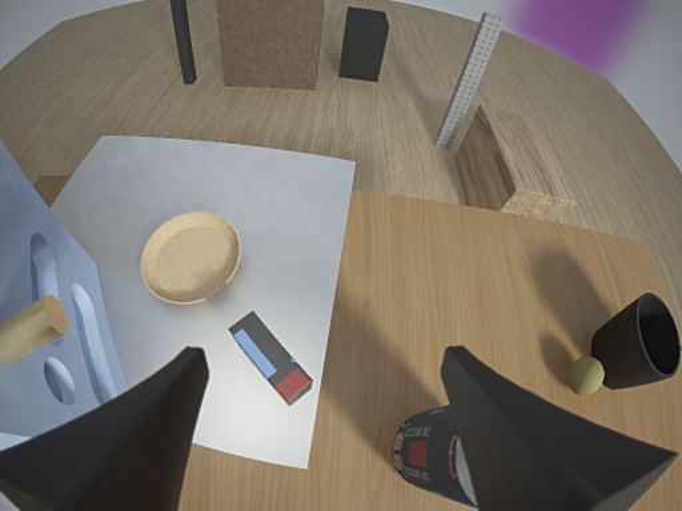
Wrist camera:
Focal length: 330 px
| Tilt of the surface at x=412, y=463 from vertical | 0° |
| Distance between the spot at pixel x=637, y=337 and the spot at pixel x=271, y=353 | 32.4 cm |
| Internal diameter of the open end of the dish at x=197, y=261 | 9.4 cm |
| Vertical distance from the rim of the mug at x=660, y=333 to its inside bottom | 7.5 cm |
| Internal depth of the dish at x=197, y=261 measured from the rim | 1.1 cm |
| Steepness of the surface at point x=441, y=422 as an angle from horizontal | 90° |
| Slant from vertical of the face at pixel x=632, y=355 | 4° |
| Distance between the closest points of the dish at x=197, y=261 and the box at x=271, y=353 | 4.4 cm |
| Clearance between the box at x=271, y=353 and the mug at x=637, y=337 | 29.5 cm |
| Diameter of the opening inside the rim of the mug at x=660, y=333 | 8.7 cm |
